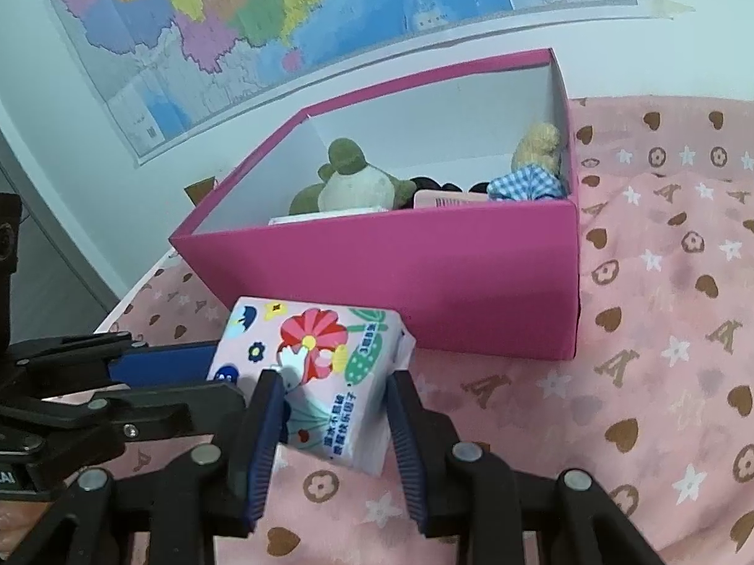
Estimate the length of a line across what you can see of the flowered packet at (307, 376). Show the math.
Actual size ~ 4.7 cm
Endpoints: (289, 445), (326, 305)
Size in pixels = sqrt((326 - 289)**2 + (445 - 305)**2) = 145 px
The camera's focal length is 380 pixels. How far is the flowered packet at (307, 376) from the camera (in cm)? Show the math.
Distance = focal length * actual size / size in pixels = 380 * 4.7 / 145 = 12.3 cm
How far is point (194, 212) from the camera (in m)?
0.308
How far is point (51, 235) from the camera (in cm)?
104.4
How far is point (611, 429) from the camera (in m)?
0.133
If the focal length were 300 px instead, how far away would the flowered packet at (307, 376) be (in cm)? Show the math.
Distance = focal length * actual size / size in pixels = 300 * 4.7 / 145 = 9.7 cm
